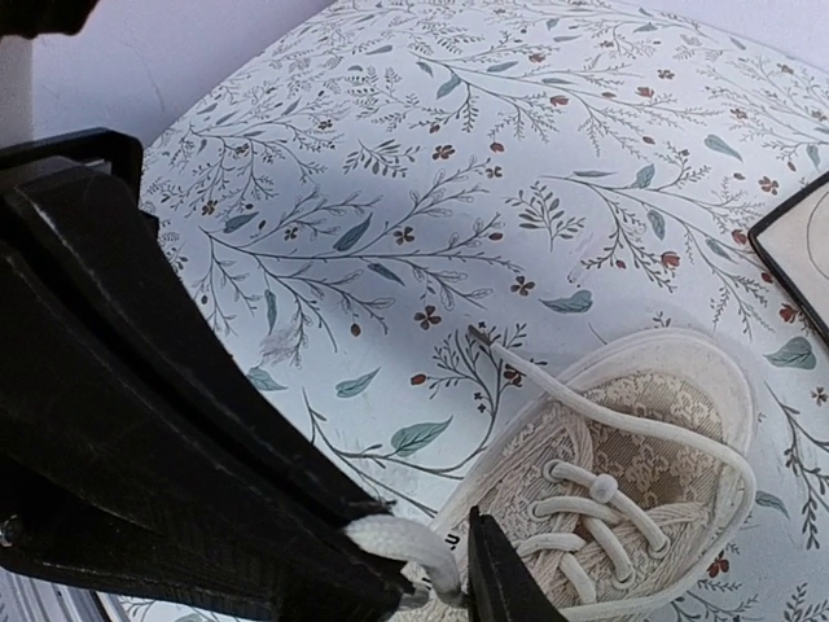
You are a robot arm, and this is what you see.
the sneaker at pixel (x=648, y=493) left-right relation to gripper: right
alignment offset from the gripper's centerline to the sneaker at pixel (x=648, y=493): 8.6 cm right, 3.5 cm down
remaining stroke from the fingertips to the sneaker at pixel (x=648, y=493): 3.5 cm
